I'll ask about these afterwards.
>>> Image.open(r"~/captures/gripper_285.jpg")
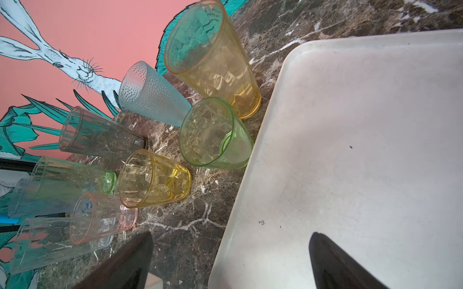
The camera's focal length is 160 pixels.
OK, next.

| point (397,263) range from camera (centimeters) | 15 |
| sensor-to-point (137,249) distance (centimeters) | 8 |
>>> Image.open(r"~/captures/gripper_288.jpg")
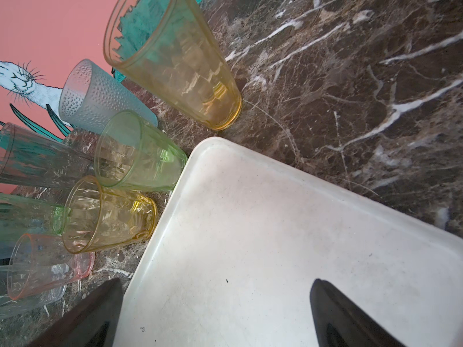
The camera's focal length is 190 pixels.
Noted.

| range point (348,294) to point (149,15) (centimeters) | 28 |
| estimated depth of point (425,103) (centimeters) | 18 |
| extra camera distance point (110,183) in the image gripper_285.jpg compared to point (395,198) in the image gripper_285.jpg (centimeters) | 27 |
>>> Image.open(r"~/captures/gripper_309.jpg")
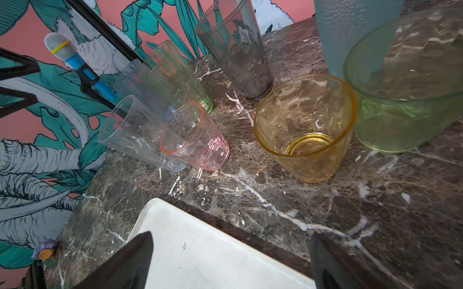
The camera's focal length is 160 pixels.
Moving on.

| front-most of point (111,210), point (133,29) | point (111,210) |
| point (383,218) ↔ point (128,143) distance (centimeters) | 32 |
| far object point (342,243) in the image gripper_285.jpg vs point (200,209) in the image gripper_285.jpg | point (200,209) in the image gripper_285.jpg |
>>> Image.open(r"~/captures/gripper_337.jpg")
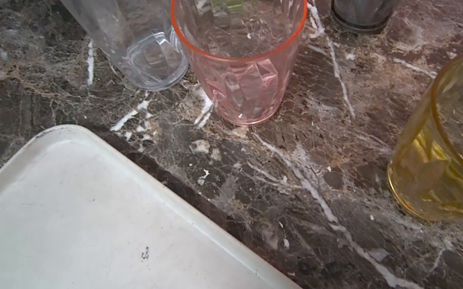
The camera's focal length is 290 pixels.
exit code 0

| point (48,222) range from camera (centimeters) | 23 |
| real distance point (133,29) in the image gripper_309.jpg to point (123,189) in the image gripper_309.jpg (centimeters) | 50 |
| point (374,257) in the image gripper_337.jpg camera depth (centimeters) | 19 |
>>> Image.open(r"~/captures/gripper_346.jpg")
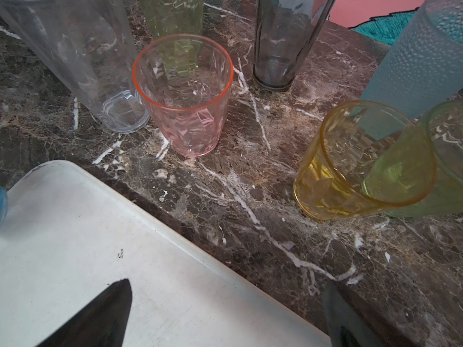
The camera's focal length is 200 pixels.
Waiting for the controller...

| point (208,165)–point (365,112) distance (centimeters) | 16 |
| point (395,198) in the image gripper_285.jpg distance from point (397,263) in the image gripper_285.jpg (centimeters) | 6 |
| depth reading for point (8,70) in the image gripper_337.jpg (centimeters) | 30 |
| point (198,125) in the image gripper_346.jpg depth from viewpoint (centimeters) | 18 |
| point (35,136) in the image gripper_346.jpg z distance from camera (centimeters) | 24 |
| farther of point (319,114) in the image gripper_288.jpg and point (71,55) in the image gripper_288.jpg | point (71,55) in the image gripper_288.jpg |
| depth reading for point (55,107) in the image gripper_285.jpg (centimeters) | 48 |
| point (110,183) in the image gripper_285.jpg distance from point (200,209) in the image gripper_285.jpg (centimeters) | 31 |
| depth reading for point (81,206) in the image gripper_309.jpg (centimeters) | 51 |
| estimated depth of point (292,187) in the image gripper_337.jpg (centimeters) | 22 |
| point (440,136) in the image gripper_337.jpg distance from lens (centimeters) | 13 |
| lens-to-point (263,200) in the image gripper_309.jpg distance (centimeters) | 22 |
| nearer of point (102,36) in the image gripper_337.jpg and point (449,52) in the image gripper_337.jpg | point (102,36) in the image gripper_337.jpg |
